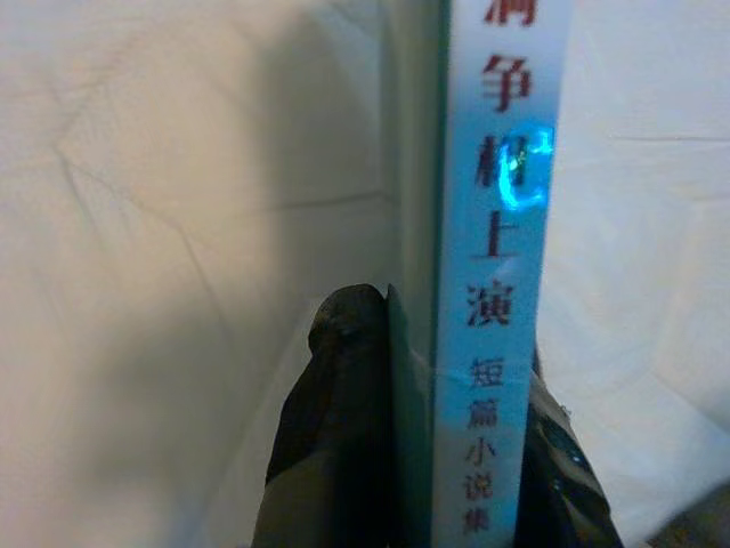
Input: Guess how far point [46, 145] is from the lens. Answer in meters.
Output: 0.145 m.
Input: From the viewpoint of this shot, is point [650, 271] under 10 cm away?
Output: No.
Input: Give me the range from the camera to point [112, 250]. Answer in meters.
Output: 0.143 m.
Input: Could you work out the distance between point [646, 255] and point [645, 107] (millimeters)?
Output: 70 mm.
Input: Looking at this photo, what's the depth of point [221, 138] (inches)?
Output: 6.3 in.
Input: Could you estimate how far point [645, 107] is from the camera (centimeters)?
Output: 21.1 cm.
